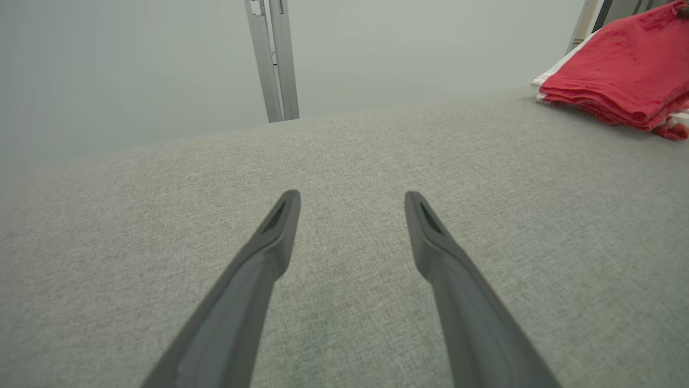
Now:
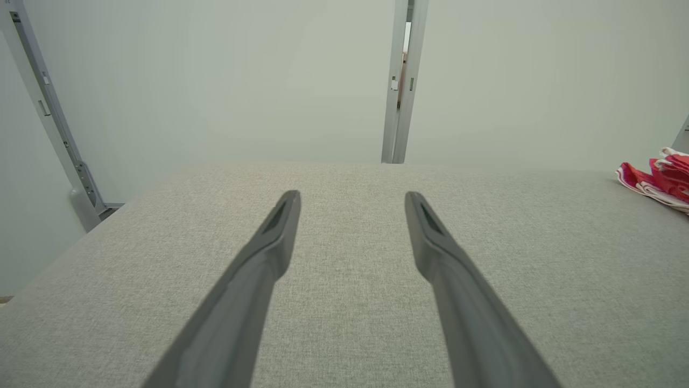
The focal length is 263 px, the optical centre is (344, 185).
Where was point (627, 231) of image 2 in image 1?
[600, 161]
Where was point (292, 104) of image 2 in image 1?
[100, 55]
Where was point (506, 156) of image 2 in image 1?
[414, 87]
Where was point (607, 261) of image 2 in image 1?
[610, 225]
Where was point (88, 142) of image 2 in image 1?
out of view
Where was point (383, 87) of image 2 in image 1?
[240, 10]
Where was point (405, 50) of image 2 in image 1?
out of view
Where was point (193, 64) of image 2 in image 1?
out of view
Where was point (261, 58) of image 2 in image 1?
out of view
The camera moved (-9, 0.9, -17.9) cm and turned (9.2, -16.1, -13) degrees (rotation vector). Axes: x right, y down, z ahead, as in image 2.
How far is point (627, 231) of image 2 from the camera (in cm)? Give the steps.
Match in image 1: (600, 161)
Lens distortion: too large to triangulate
Depth by eye ≈ 33.8 cm
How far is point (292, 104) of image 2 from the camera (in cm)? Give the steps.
Match in image 1: (100, 55)
Lens distortion: too large to triangulate
Depth by eye ≈ 76.8 cm
